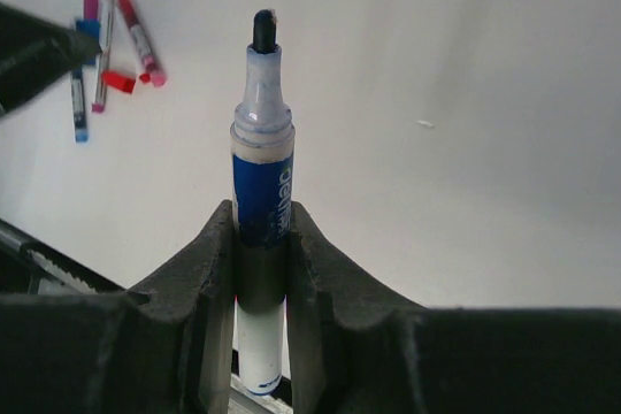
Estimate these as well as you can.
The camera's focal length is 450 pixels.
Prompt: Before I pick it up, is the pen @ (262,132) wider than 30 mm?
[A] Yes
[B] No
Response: B

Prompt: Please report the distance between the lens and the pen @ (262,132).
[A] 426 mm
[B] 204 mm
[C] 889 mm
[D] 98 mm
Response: D

